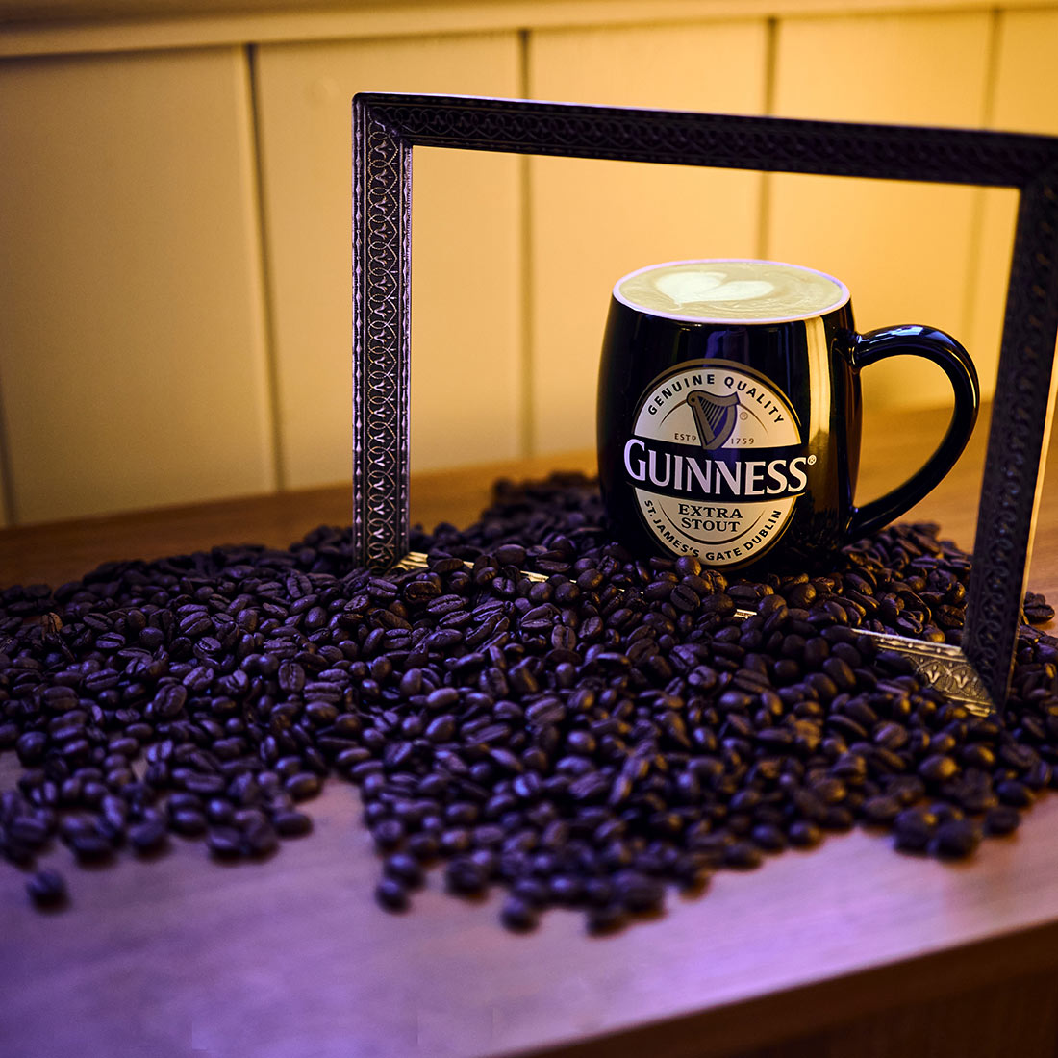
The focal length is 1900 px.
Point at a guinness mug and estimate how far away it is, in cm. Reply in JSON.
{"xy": [750, 413], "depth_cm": 61.7}
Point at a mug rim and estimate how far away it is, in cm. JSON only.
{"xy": [728, 320], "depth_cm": 61.5}
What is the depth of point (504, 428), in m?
0.870
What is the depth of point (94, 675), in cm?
61.2
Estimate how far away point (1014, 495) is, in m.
0.573
